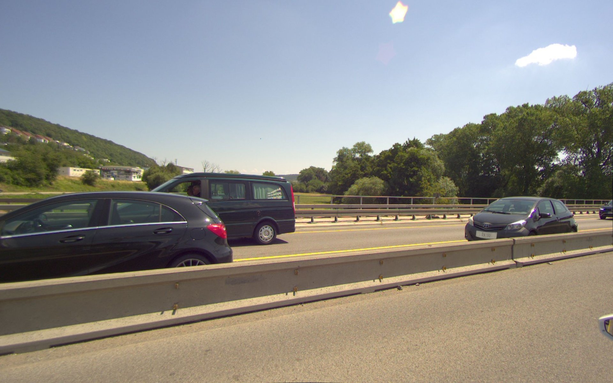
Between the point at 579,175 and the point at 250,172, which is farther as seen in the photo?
the point at 579,175

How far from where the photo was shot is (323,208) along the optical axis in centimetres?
1463

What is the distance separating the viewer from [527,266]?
6.64 metres

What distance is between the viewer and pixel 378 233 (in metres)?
11.3

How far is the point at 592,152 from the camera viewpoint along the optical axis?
5973 cm

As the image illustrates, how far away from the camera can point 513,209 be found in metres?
9.26

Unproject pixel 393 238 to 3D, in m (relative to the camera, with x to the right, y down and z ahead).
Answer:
(2.78, 1.40, 10.32)

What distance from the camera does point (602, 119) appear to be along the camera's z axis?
5625 cm

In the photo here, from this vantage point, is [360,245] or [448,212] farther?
[448,212]

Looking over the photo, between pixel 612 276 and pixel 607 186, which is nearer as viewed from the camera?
pixel 612 276

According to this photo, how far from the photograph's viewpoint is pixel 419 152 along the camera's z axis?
75.1 metres

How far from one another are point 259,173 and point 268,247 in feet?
6.79

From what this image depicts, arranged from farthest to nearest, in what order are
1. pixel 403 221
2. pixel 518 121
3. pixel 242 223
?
1. pixel 518 121
2. pixel 403 221
3. pixel 242 223

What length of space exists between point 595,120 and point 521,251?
228 feet

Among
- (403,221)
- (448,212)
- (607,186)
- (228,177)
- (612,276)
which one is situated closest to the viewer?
(612,276)

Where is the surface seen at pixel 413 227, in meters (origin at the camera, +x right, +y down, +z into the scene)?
(4.51, 1.38, 13.49)

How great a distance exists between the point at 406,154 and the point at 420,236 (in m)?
66.6

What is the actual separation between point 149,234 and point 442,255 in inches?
191

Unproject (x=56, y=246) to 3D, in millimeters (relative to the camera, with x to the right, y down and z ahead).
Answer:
(-2867, 577, 3579)

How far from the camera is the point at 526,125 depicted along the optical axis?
78.4 m

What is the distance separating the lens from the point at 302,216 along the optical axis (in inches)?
373

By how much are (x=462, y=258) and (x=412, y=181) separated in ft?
218

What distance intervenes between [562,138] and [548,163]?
13.8 metres
